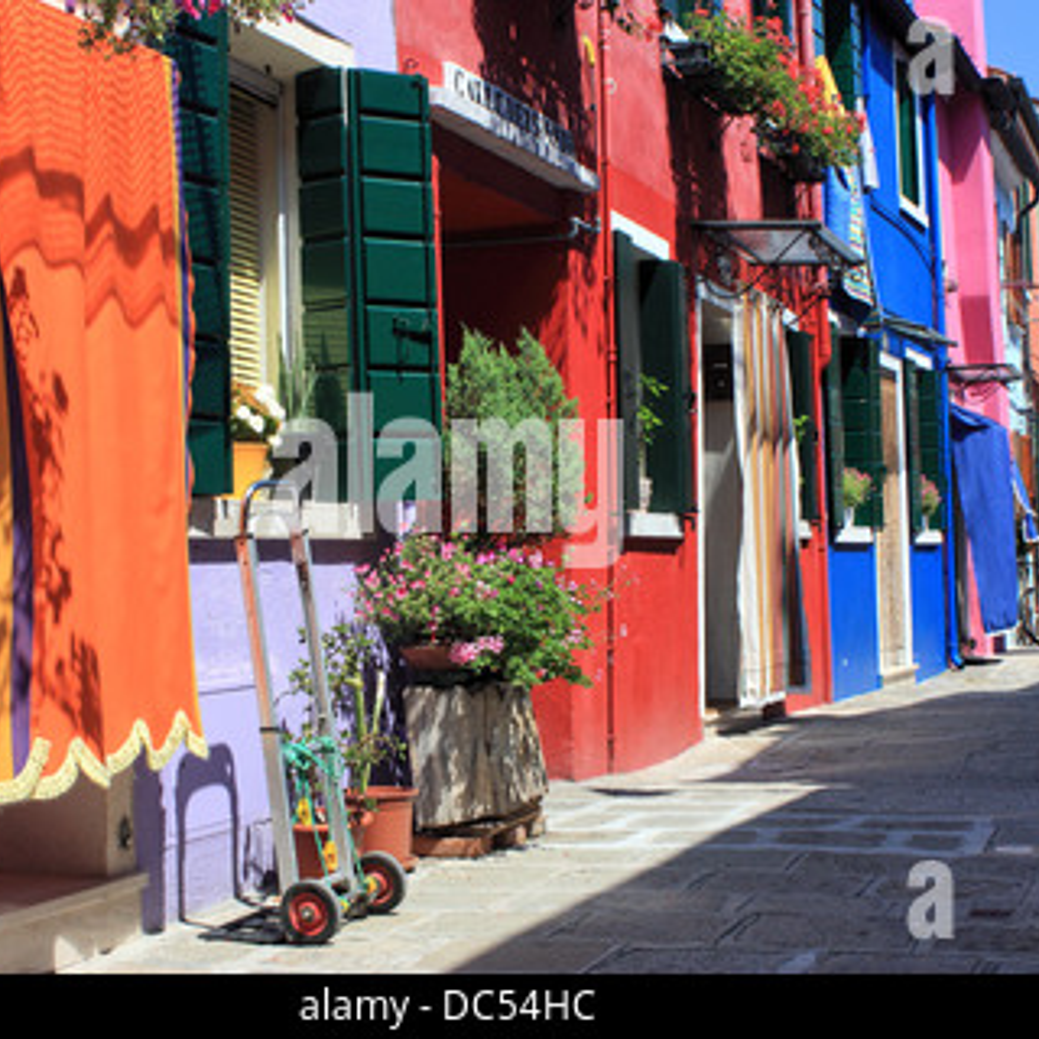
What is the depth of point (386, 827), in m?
6.059
